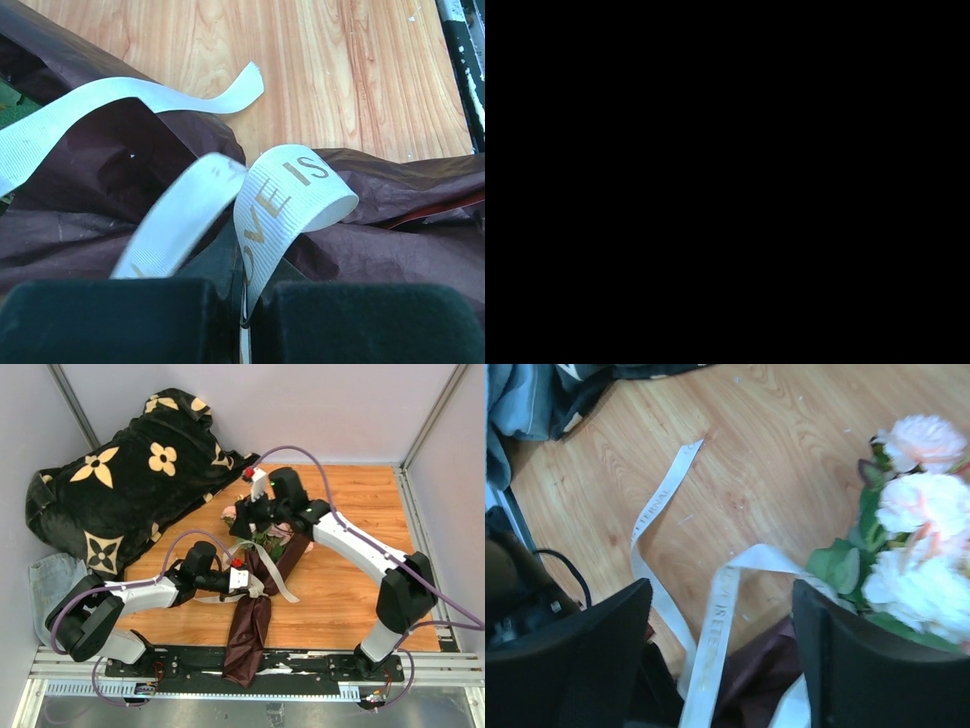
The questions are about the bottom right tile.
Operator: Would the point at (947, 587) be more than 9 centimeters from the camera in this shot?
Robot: Yes.
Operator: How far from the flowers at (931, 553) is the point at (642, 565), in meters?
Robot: Roughly 0.304 meters.
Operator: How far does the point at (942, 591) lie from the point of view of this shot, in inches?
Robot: Roughly 7.3 inches.
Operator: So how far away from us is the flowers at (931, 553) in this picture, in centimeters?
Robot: Roughly 20.0 centimeters.
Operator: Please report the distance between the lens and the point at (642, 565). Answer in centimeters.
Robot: Roughly 39.7 centimeters.
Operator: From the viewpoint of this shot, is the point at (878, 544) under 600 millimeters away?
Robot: Yes.
